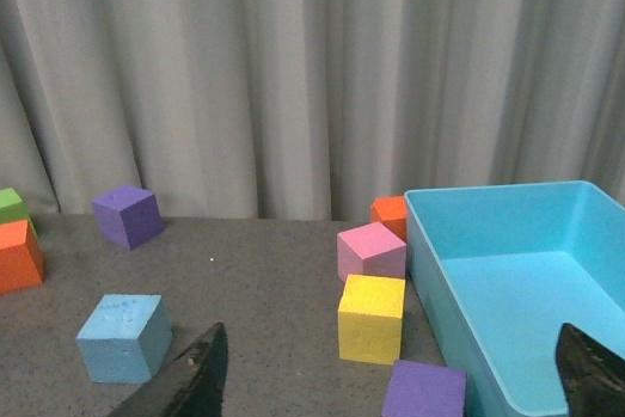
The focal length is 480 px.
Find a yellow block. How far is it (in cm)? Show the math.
Position in the image: (371, 312)
Edges: (367, 361), (373, 277)
Size in pixels = √((373 − 367)² + (361 − 277)²) = 84 px
True size ≈ 8.2 cm
Distance = focal length × true size / size in pixels = 480 × 8.2 / 84 = 46.9 cm
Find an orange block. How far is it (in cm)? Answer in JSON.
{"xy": [4, 256], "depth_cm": 54.3}
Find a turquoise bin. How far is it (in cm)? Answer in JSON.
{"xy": [514, 262], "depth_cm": 61.7}
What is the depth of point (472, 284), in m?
0.57
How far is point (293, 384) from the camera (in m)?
0.44
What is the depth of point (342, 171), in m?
0.73
